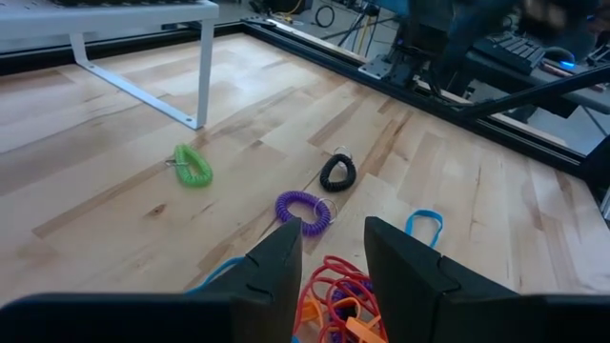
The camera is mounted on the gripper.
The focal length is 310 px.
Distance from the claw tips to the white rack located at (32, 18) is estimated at 20.9 centimeters.
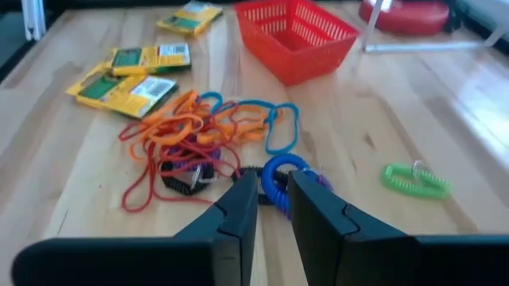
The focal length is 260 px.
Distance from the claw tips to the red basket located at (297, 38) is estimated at 36.3 centimeters.
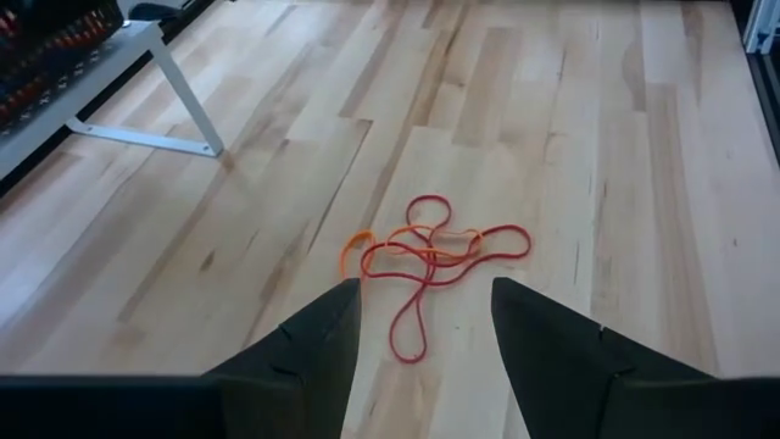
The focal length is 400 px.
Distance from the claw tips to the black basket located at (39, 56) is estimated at 31.1 centimeters.
